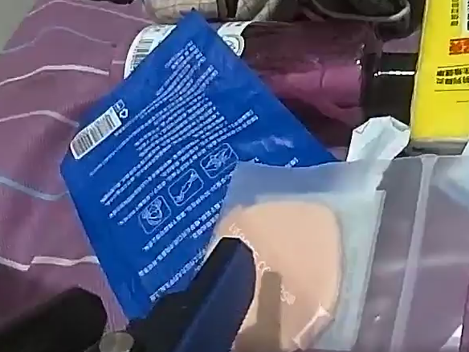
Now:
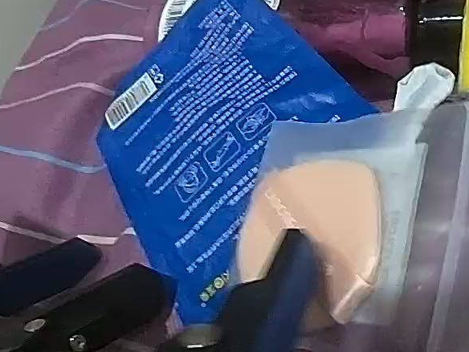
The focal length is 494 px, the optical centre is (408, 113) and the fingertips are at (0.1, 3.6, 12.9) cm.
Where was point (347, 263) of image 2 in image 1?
[309, 294]
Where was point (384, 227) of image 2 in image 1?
[344, 264]
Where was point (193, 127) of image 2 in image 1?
[157, 162]
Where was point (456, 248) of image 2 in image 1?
[411, 283]
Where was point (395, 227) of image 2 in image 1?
[354, 264]
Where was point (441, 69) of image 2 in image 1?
[397, 123]
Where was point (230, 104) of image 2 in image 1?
[194, 142]
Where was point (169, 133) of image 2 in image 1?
[134, 167]
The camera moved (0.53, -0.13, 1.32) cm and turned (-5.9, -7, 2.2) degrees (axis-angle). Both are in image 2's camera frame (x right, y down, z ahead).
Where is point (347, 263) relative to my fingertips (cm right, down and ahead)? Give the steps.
In image 1: (309, 294)
Lens distortion: too large to triangulate
Estimated depth ≈ 12.0 cm
Right of the camera ≈ -1.5 cm
Down from the camera ≈ 3.8 cm
Offset = (right, down, depth) - fingertips = (-1.5, 3.8, 12.0) - (0.1, 3.6, 12.9) = (-1.6, 0.2, -0.9) cm
Would the fingertips close on that exact spot? yes
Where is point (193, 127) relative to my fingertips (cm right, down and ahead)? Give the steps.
In image 1: (157, 162)
Lens distortion: too large to triangulate
Estimated depth ≈ 17.1 cm
Right of the camera ≈ -8.0 cm
Down from the camera ≈ 0.5 cm
Offset = (right, down, depth) - fingertips = (-8.0, 0.5, 17.1) - (0.1, 3.6, 12.9) = (-8.1, -3.1, 4.2) cm
Would the fingertips close on that exact spot? no
